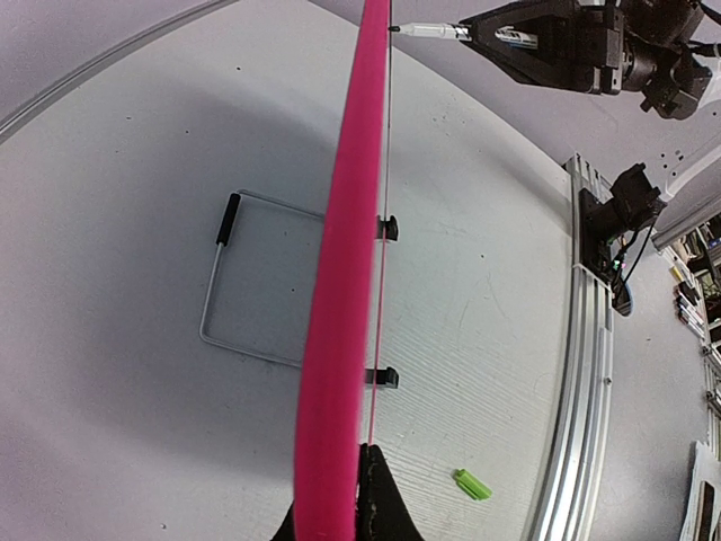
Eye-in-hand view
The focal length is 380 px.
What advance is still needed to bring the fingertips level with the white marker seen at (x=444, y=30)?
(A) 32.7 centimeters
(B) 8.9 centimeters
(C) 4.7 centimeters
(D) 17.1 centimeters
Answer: (D) 17.1 centimeters
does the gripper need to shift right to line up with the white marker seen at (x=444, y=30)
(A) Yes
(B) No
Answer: (A) Yes
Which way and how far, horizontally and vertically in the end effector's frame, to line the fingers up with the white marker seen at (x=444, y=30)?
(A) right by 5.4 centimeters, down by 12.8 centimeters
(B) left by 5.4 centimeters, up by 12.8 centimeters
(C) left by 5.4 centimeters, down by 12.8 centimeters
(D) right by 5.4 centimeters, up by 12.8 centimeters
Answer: (D) right by 5.4 centimeters, up by 12.8 centimeters
